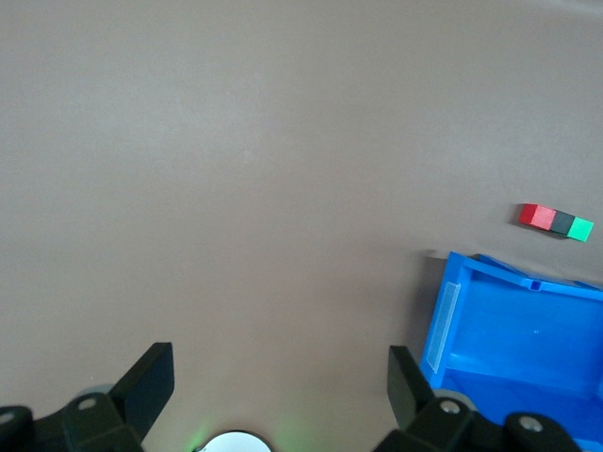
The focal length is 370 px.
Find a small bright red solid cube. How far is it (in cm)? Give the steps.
Location: (537, 216)
Opposite edges: (533, 226), (540, 205)
Span in pixels = sqrt((540 - 533)^2 + (226 - 205)^2) = 22 px
Real span: about 3.6 cm
Depth = focal length * real span / span in pixels = 370 * 3.6 / 22 = 60.5 cm
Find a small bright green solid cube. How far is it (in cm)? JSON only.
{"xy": [580, 228], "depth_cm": 59.5}
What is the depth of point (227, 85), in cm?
58.4
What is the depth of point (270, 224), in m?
0.614
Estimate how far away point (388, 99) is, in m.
0.589
